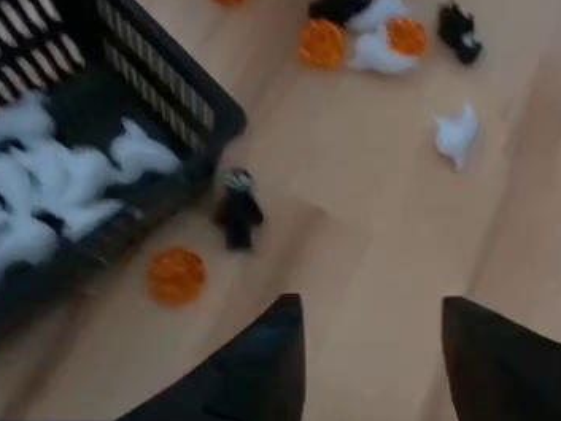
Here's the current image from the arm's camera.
Is the spot at pixel column 142, row 105 set back farther from the camera than the spot at pixel column 332, row 315?
Yes
Any idea how far the spot at pixel column 332, row 315 is from the orange ball at column 175, row 275?
66 millimetres
What distance separates the spot at pixel column 496, row 302 from the camera?
214 millimetres
distance camera the orange ball at column 175, row 275
212 millimetres
From where this photo was taken, how far away is the spot at pixel column 102, row 374?
203 millimetres
What distance is the spot at pixel column 62, row 15 from the camera at?
231 millimetres
Please report the distance between the lens and the spot at pixel column 324, row 231.
228 millimetres
